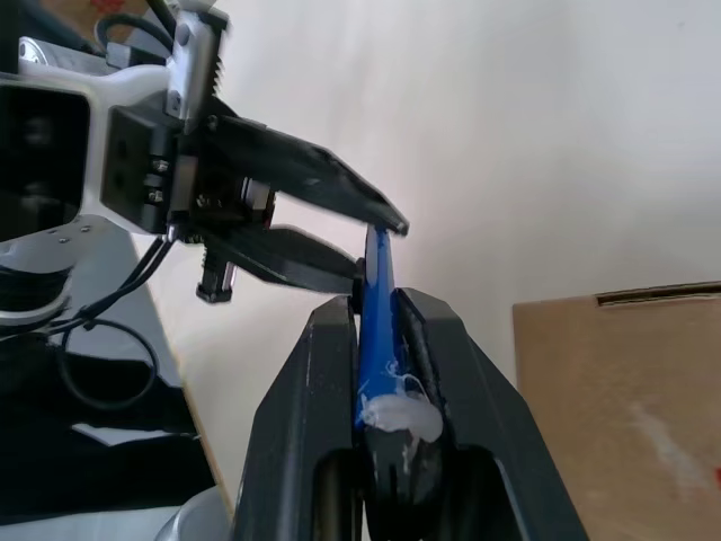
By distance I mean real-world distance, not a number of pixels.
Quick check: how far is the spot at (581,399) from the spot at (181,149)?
14.8 cm
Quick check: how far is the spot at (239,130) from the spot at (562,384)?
13.2 cm
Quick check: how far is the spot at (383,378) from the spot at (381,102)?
27.7 cm
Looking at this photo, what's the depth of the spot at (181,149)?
14.4 cm
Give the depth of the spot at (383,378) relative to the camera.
6.7 cm
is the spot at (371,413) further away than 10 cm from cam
No
